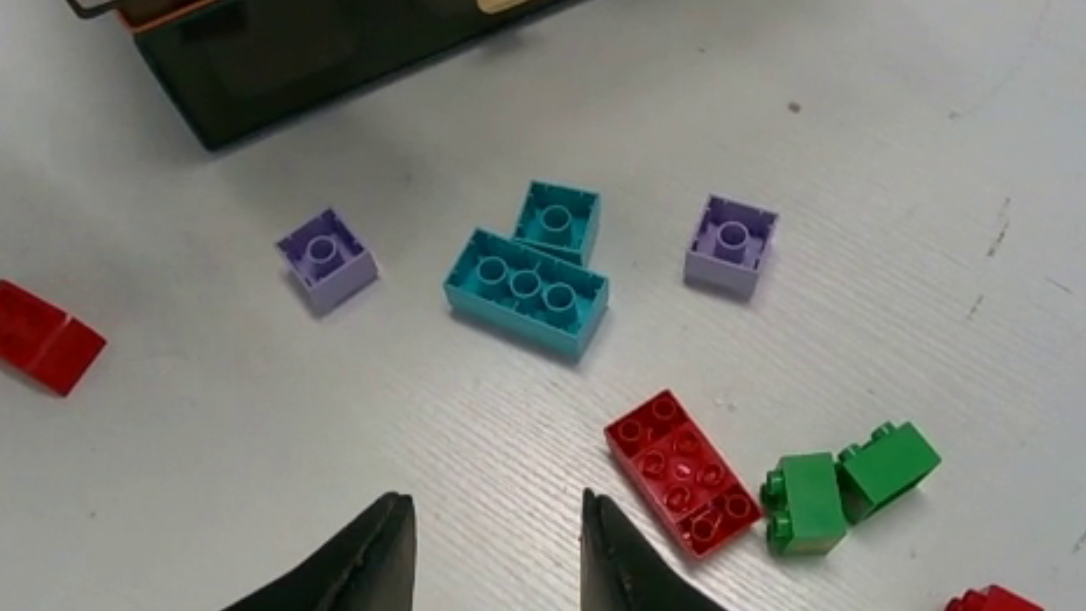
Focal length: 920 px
Question: Splitting the image down the middle and listing items per half, on which half's list, left or right, does the small lavender cube brick @ [334, 267] appear? Return JSON.
Answer: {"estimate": "left"}

Question: If a horizontal line swept up the image from its bottom edge, which would it touch first, the small lavender cube brick @ [334, 267] or the small green brick @ [893, 460]? Return JSON.
Answer: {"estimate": "the small green brick"}

Question: If this image were a map with north pointing down, which of the red lego @ [690, 488] or the small lavender cube brick @ [334, 267] would lie further north? Return JSON.
Answer: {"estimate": "the red lego"}

Question: Swiping on a touchscreen showing this image from the small lavender cube brick @ [334, 267] straight over to the small green brick @ [893, 460], would the swipe go right or left? Return JSON.
Answer: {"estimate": "right"}

Question: Suppose a robot must pull the small green brick @ [893, 460], not push it, so it ends up further off-centre in the image. Which side of the small green brick @ [893, 460] should the gripper hold, left or right? Return JSON.
Answer: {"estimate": "right"}

